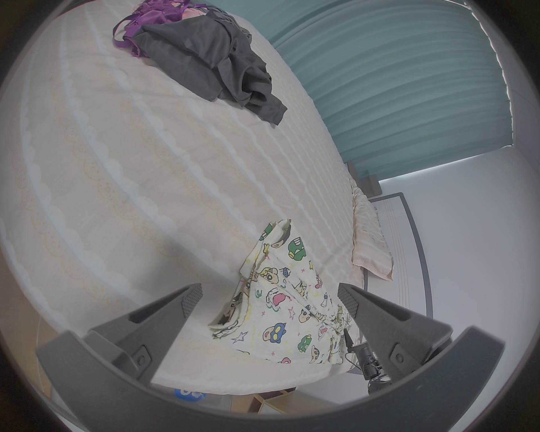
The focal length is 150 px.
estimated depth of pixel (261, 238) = 23.9 centimetres
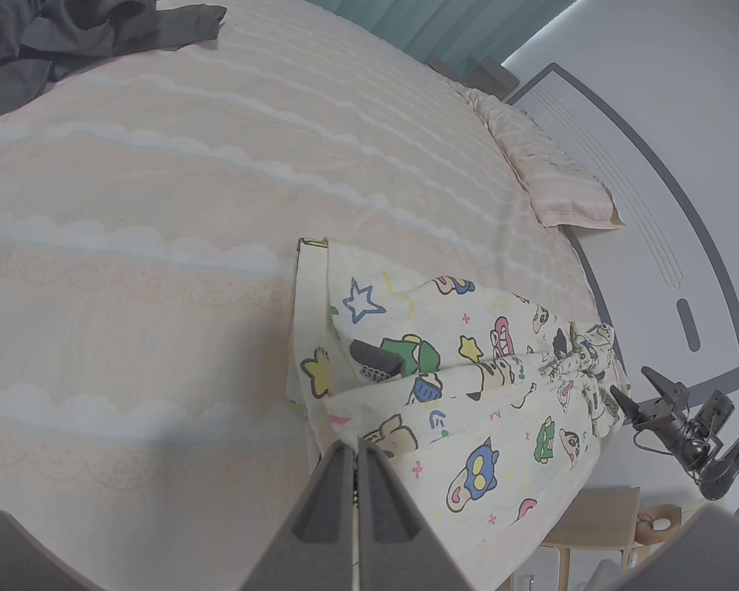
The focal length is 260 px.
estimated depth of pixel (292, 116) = 19.3 centimetres
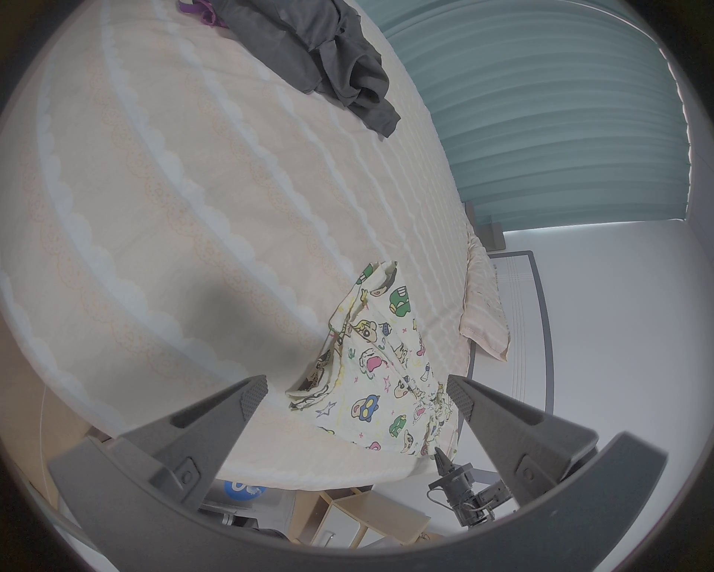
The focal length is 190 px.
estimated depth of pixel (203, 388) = 10.4 centimetres
